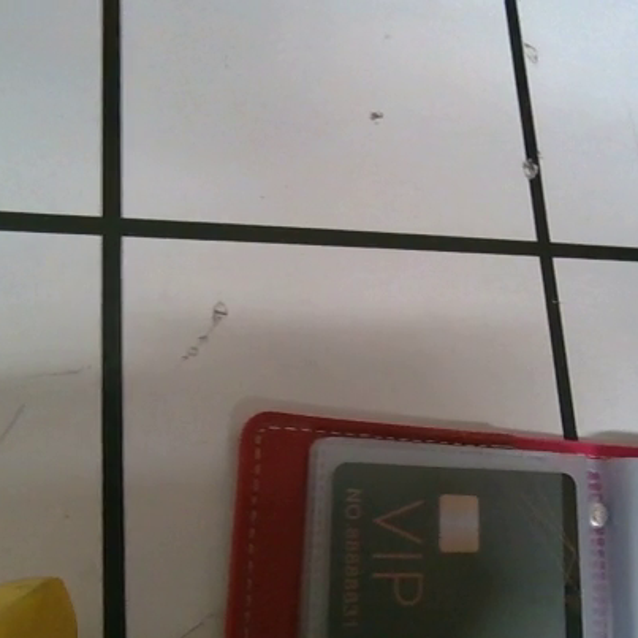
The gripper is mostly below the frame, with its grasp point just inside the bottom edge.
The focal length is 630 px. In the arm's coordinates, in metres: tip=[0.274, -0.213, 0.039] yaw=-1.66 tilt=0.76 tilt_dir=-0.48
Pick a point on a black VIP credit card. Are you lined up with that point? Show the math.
Black VIP credit card: pixel (455, 618)
Spot straight below the gripper: (341, 597)
Error right in the image ~ 0.023 m
Error up in the image ~ -0.005 m
Image right, in the arm's axes = (cos(yaw), sin(yaw)) = (cos(-1.66), sin(-1.66)) = (-0.089, -0.996)
Image up, in the arm's axes = (-sin(yaw), cos(yaw)) = (0.996, -0.089)
Move = error right * image right + error up * image up = 0.023 * (-0.089, -0.996) + (-0.005) * (0.996, -0.089) = (-0.007, -0.022) m
Goal = tip + move = (0.274, -0.213) + (-0.007, -0.022) = (0.267, -0.235) m
Length of the move = sqrt((-0.007)**2 + (-0.022)**2) = 0.023 m
Lined up (within 0.02 m)? 0.023 >= 0.02, so no
